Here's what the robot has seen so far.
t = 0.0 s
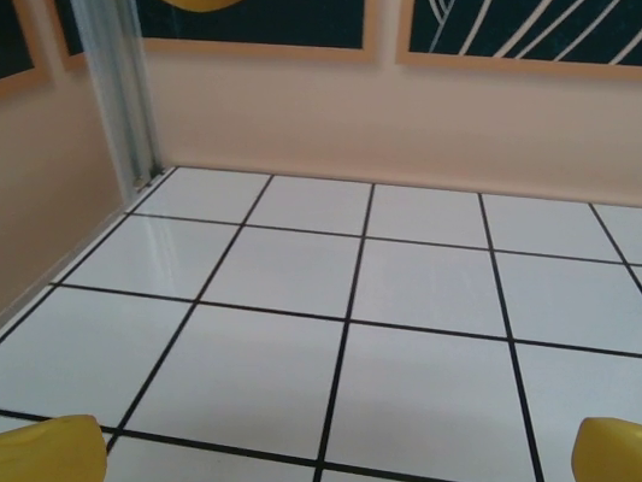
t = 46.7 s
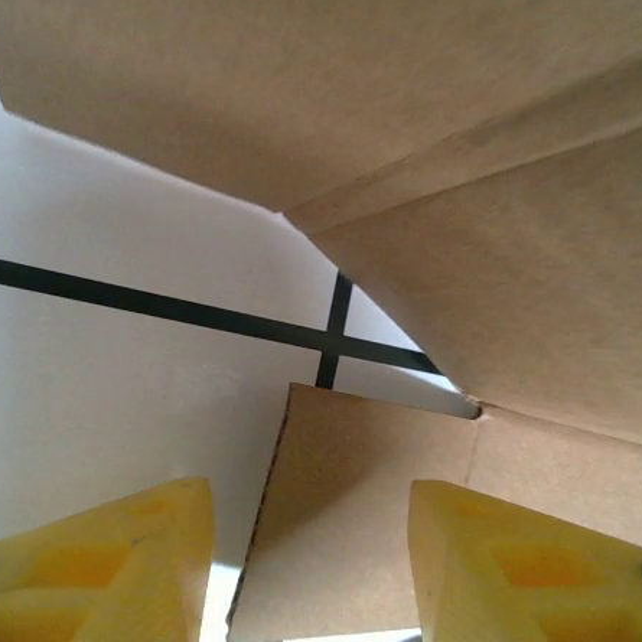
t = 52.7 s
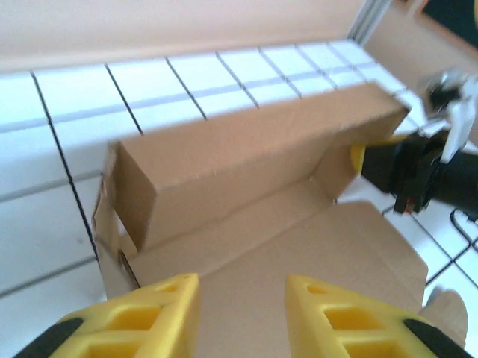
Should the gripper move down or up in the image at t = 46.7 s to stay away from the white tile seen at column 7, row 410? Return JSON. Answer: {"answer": "down"}
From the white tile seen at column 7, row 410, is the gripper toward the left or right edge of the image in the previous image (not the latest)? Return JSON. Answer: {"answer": "right"}
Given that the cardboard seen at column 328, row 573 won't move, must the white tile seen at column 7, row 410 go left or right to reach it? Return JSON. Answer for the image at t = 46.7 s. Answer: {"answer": "right"}
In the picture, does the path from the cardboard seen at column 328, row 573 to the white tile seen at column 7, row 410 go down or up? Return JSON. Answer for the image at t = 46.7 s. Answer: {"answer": "up"}
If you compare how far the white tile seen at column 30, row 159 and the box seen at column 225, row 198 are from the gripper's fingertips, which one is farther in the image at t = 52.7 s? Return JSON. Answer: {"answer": "white tile"}
